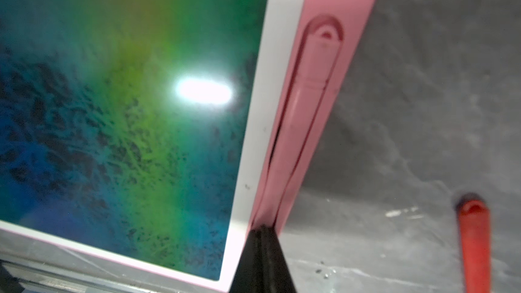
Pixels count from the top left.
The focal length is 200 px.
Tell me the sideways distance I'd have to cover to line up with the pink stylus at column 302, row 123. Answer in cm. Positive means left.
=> -1.6
